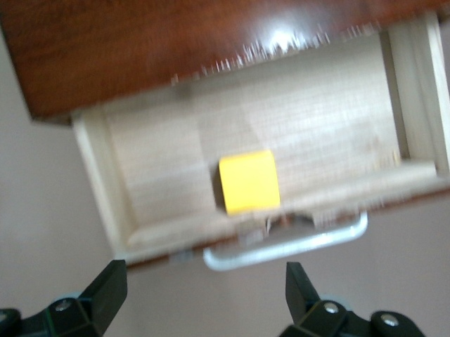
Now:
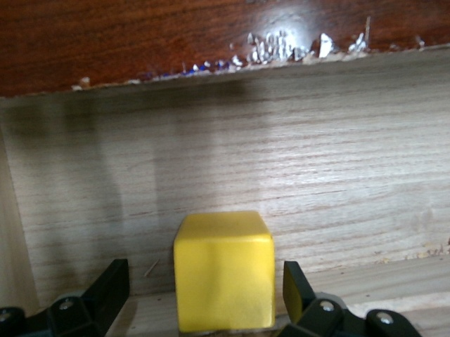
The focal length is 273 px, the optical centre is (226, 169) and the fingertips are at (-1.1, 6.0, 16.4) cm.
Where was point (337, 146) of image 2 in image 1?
[310, 102]
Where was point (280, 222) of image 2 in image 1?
[279, 157]
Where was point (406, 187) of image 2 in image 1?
[358, 123]
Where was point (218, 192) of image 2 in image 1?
[239, 142]
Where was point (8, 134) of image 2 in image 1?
[111, 122]
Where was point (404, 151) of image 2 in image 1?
[353, 99]
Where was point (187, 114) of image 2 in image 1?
[214, 96]
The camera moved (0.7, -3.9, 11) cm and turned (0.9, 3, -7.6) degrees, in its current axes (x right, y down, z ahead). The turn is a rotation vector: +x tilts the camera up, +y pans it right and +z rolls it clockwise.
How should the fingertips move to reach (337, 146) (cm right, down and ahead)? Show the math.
Same point in image 1: (310, 102)
Lens distortion: small
Corrected for the turn = (310, 102) rotated by (-0.9, -3, 7.6) degrees = (302, 118)
Shift in x = 302 - 337 = -35 px
Pixels from centre = 302 - 226 = 76 px
Depth = (focal length * move right - pixels from centre * move ahead) / shift = (273 * 0.7 - 76 * 11) / (-35) = (191.1 - 836) / (-35) = -644.9 / (-35) = 18.4 cm
Right of the camera = (x - centre x) * depth / focal length = (337 - 226) * 18.4 / 273 = 7.5 cm
Down from the camera = (y - centre y) * depth / focal length = (146 - 169) * 18.4 / 273 = -1.6 cm
Offset = (right, down, depth) - fingertips = (7.5, -1.6, 18.4) - (-1.1, 6.0, 16.4) = (8.6, -7.6, 2.0) cm
Between the fingers? no
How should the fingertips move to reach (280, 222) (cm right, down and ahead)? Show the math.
Same point in image 1: (279, 157)
Lens distortion: small
Corrected for the turn = (279, 157) rotated by (-0.9, -3, 7.6) degrees = (265, 167)
Shift in y = 167 - 222 = -55 px
Pixels from centre = 167 - 169 = -2 px
Depth = (focal length * move down - pixels from centre * move ahead) / shift = (273 * (-3.9) - (-2) * 11) / (-55) = (-1064.7 - (-22)) / (-55) = -1042.7 / (-55) = 19.0 cm
Right of the camera = (x - centre x) * depth / focal length = (280 - 226) * 19.0 / 273 = 3.8 cm
Down from the camera = (y - centre y) * depth / focal length = (222 - 169) * 19.0 / 273 = 3.7 cm
Offset = (right, down, depth) - fingertips = (3.8, 3.7, 19.0) - (-1.1, 6.0, 16.4) = (4.9, -2.3, 2.6) cm
Between the fingers? no
